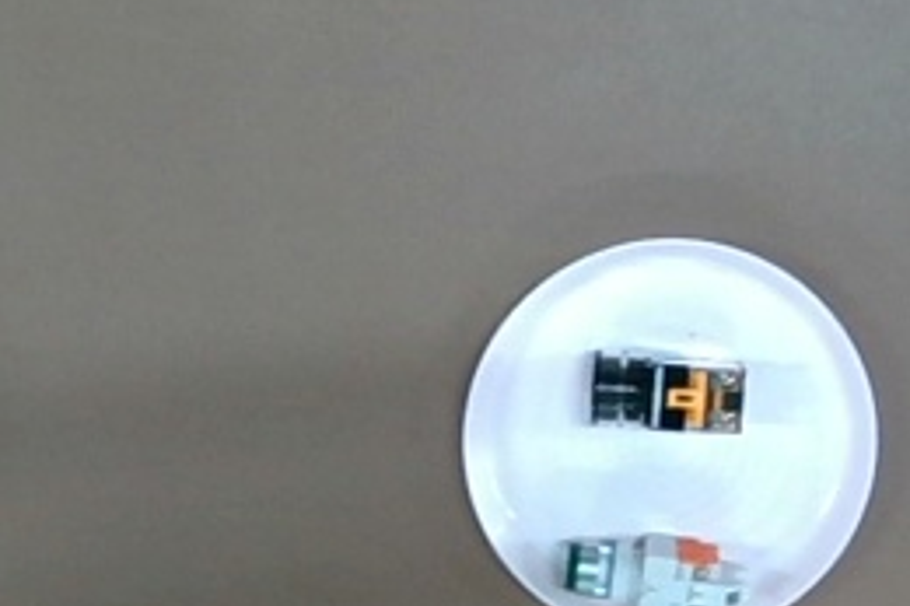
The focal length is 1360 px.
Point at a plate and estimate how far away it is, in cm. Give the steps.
Pixel: (775, 495)
Edges: (463, 441), (876, 441)
Span in the image = 876 - 463 = 413 px
Real span ≈ 18.7 cm
Depth = focal length * real span / span in the image = 1360 * 18.7 / 413 = 61.6 cm
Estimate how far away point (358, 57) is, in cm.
59.7
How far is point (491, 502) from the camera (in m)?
0.624
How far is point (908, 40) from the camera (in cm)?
58.5
